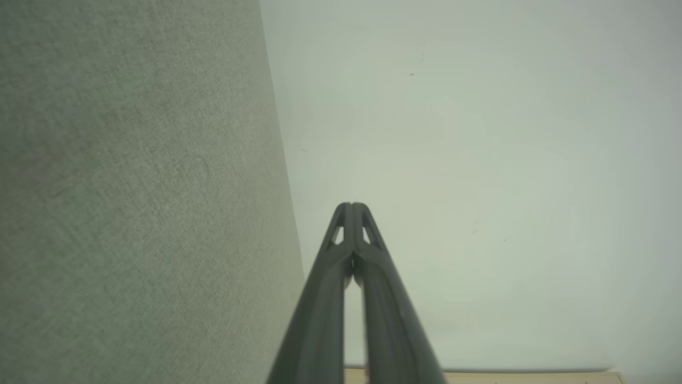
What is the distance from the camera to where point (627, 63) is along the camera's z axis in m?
0.44

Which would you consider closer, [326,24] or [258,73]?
[258,73]

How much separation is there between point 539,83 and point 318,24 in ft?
1.42

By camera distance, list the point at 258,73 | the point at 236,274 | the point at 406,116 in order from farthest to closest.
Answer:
the point at 406,116, the point at 258,73, the point at 236,274

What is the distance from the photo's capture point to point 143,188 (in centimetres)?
15.4

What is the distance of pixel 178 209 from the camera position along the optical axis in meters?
0.18

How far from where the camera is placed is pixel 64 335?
0.11 metres

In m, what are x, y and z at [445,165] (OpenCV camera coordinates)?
(0.230, -0.084, 0.578)

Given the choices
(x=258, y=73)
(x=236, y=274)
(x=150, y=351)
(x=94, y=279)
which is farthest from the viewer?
(x=258, y=73)

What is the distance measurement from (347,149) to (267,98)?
0.848 feet

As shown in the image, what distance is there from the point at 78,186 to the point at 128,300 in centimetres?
7.2

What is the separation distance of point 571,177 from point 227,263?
705 millimetres

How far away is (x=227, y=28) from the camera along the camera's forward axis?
24.8 cm

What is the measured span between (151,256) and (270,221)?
0.728ft

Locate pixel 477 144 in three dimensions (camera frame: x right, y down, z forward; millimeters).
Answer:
(287, -125, 550)

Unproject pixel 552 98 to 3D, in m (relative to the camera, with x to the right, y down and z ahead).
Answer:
(0.408, -0.202, 0.491)

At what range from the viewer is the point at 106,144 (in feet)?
0.43

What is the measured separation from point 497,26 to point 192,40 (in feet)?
1.66

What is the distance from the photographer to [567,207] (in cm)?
59.7

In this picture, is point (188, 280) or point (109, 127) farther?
point (188, 280)

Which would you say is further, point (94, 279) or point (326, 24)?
point (326, 24)

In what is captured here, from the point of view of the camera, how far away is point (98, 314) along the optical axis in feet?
0.43

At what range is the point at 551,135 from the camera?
1.718 ft
